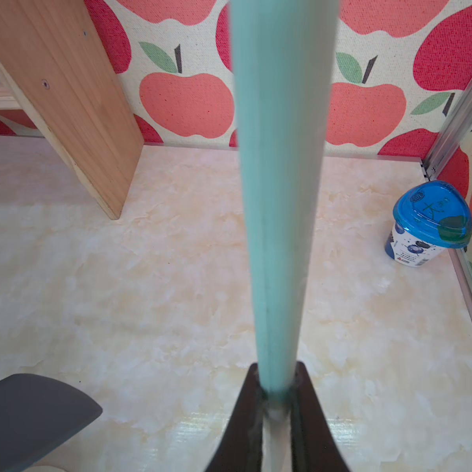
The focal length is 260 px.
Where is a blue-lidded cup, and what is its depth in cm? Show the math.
Location: (430, 212)
Edge pixels: (410, 190), (438, 253)
Size in the image = √((438 − 410)² + (253 − 190)²) = 69 px
Physical size ≈ 9.3 cm
Depth = focal length × physical size ÷ size in the image = 260 × 9.3 ÷ 69 = 35.0 cm
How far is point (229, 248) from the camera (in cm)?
43.8
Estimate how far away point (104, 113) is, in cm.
43.2
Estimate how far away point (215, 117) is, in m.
0.539
